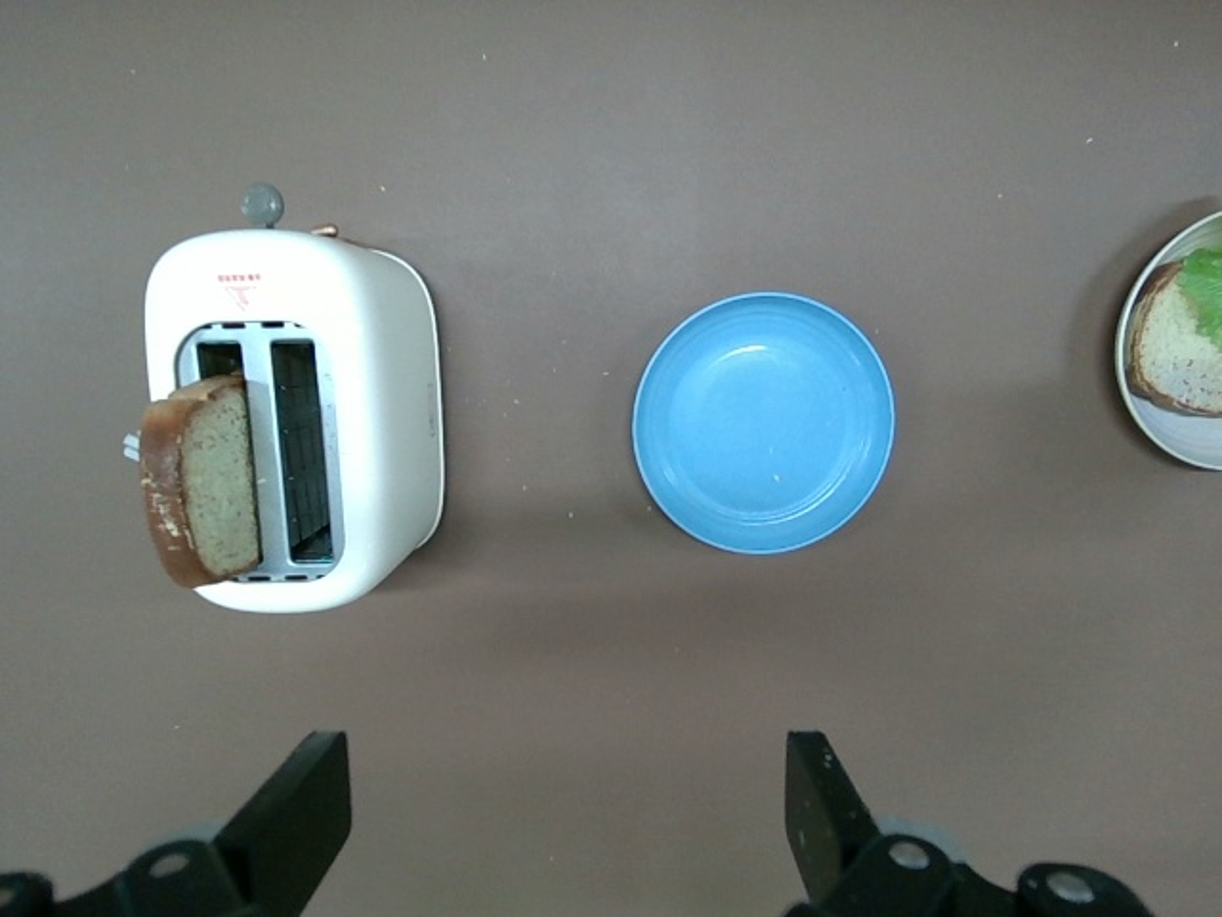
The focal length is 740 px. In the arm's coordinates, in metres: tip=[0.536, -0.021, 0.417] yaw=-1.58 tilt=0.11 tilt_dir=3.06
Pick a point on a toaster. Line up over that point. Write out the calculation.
Toaster: at (373, 419)
Going straight down, the gripper lands at: (608, 439)
Error right in the image ≈ -0.131 m
Error up in the image ≈ 0.040 m
Image right, in the arm's axes = (cos(yaw), sin(yaw)) = (cos(-1.58), sin(-1.58)) = (-0.009, -1.000)
Image up, in the arm's axes = (-sin(yaw), cos(yaw)) = (1.000, -0.009)
Move = error right * image right + error up * image up = -0.131 * (-0.009, -1.000) + 0.040 * (1.000, -0.009) = (0.041, 0.131) m
New position = tip + move = (0.536, -0.021) + (0.041, 0.131) = (0.577, 0.110) m
Length of the move = sqrt(0.041^2 + 0.131^2) = 0.137 m
Lined up before the move (within 0.02 m)? 0.137 >= 0.02, so no
